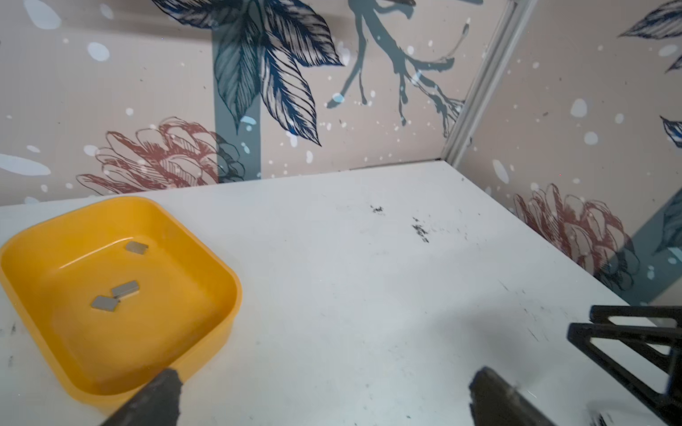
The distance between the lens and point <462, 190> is 0.763 m.
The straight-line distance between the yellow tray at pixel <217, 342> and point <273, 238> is 0.202 m.
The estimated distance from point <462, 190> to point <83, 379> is 0.758 m.
